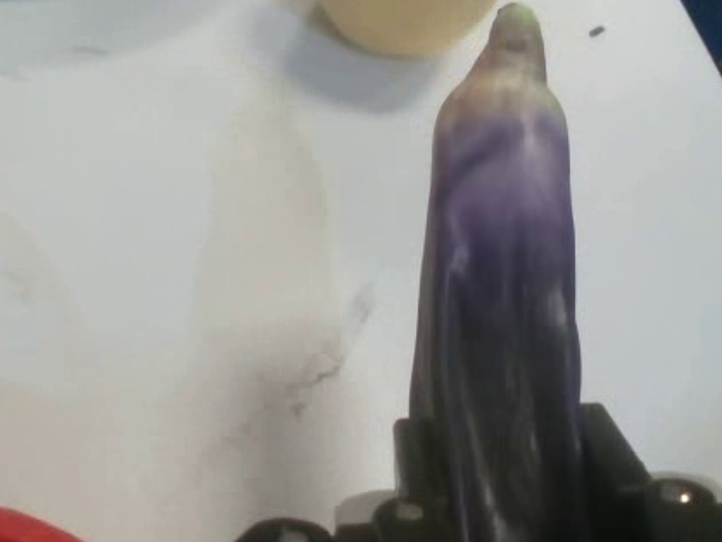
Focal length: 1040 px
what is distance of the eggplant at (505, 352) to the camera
16.7 cm

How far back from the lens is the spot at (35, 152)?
31.0 cm

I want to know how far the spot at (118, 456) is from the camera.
26.9 cm

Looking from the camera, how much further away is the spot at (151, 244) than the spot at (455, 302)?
13.4 cm

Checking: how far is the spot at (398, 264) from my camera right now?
32.6 cm

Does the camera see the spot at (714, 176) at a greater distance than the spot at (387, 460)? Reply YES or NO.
YES

